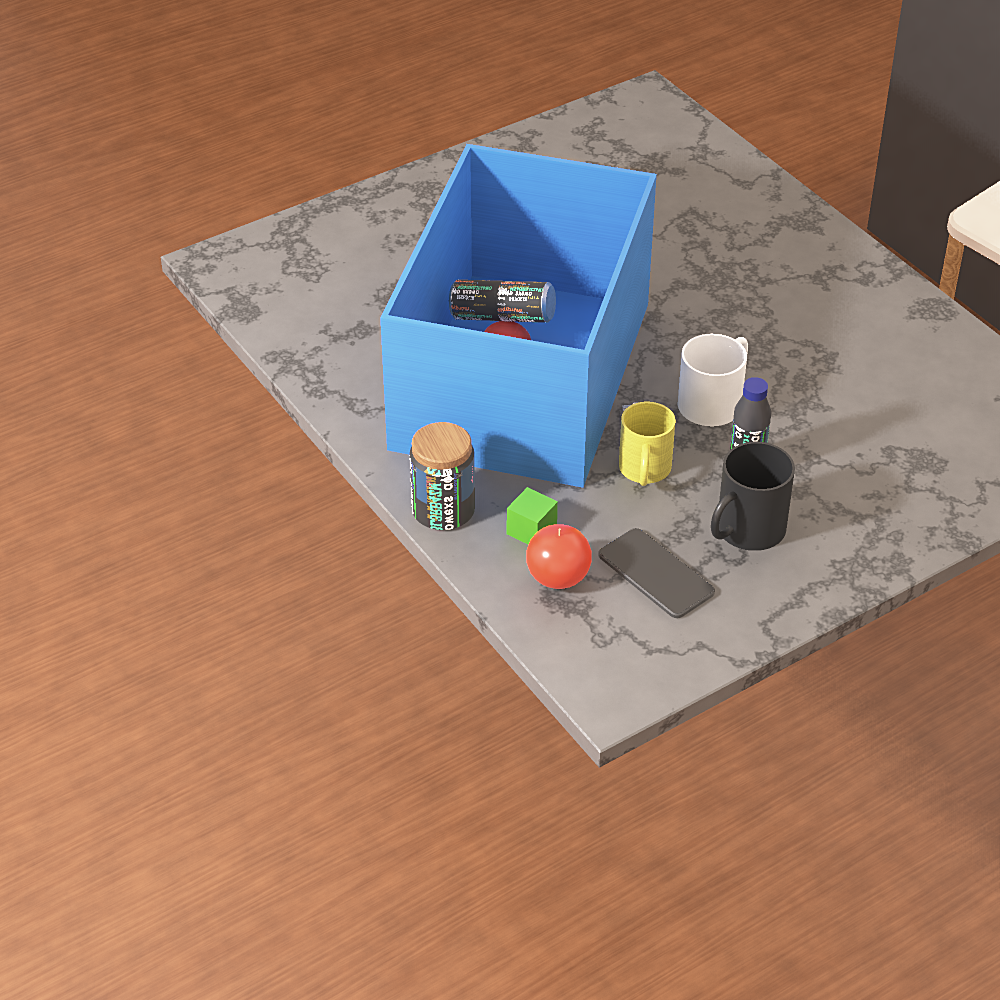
The estimated depth of the can located at [502, 300] from the camera is 2.70 meters.
From the viewpoint of this photo, the mug located at [712, 378] is 2.64 meters away.
The distance of the mug located at [712, 378] from the can located at [502, 300] is about 0.29 meters.
Along the camera's viewing axis, the spot at pixel [473, 227] is 2.85 meters out.
